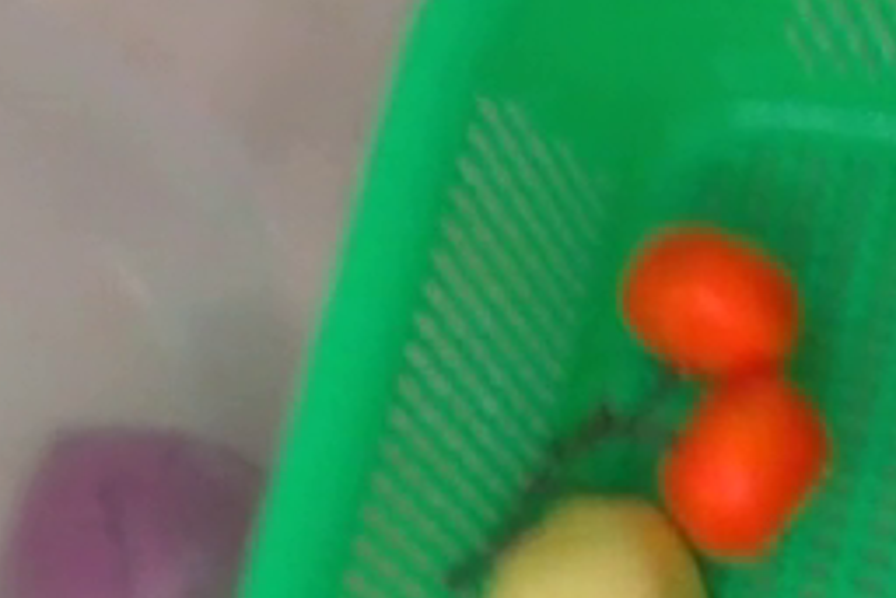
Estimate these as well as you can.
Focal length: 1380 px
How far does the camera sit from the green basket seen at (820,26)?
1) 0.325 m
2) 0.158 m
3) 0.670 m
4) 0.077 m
1
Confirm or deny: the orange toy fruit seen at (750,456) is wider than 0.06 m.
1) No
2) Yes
1
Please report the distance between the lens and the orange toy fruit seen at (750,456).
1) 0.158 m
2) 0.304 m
2
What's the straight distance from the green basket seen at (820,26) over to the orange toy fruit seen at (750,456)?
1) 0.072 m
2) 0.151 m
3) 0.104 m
3
